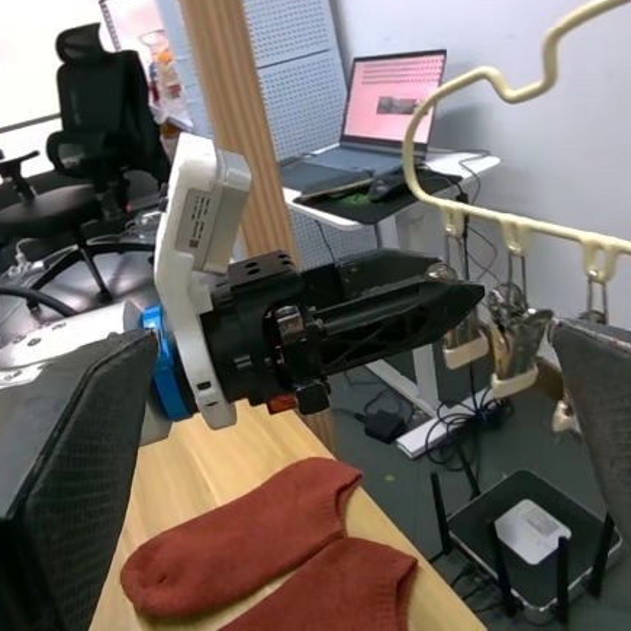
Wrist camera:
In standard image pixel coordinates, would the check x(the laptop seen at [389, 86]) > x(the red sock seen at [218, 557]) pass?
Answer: yes
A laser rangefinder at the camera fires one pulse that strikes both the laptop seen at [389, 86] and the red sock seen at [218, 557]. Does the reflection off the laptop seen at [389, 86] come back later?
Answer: yes
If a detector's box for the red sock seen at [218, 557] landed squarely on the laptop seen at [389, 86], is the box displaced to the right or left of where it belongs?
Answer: right
